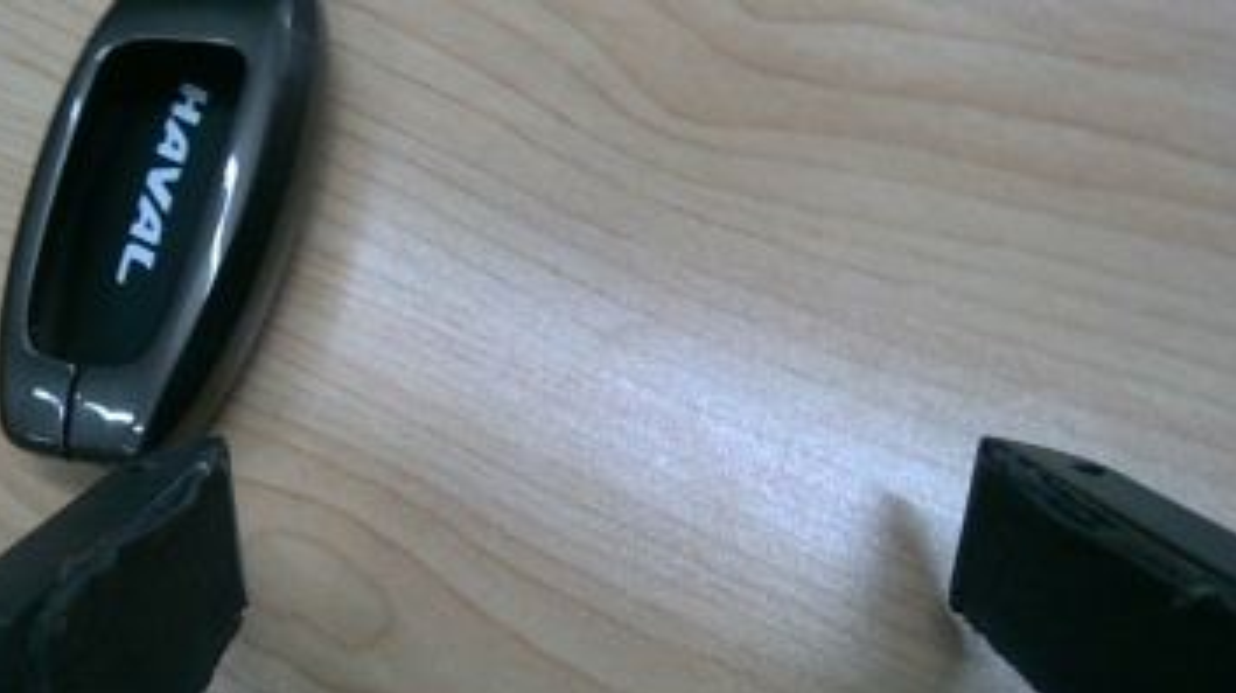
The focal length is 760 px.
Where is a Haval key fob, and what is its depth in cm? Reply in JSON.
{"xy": [166, 190], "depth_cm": 12.2}
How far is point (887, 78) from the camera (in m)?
0.127
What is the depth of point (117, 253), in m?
0.120
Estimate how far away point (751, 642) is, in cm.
10.3
